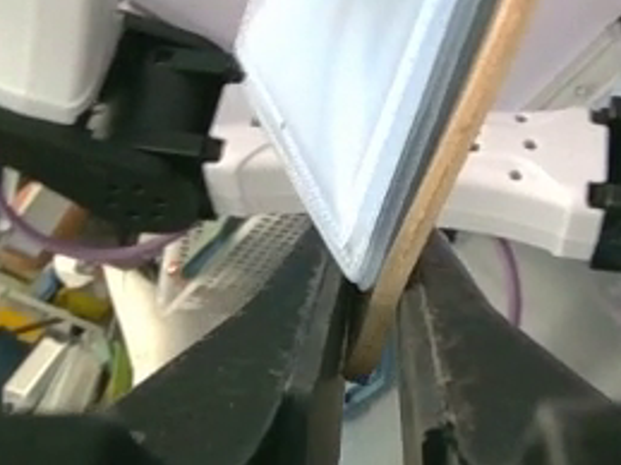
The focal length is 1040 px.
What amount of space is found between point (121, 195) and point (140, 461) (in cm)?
46.9

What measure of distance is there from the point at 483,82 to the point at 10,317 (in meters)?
4.21

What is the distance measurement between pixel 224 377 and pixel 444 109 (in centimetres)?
4.1

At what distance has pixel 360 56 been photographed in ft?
0.41

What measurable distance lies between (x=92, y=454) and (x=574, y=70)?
83.8 cm

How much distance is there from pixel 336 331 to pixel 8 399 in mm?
3919

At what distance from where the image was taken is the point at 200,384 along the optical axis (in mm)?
89

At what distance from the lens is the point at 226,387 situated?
0.09 m

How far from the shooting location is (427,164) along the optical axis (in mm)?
118

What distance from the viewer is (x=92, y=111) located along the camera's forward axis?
1.592ft

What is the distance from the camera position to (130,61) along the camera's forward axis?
49.9 cm

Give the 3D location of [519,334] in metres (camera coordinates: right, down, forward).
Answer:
(0.020, 0.010, 0.100)

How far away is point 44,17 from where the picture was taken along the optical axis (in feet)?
1.38

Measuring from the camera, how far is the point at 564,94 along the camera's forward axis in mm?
834

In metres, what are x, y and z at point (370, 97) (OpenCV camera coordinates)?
(0.007, -0.016, 0.121)

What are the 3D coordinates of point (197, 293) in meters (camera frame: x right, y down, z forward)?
(-0.114, 0.061, 1.107)

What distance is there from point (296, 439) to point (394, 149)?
0.04 m

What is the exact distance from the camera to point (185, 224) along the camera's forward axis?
0.52 metres
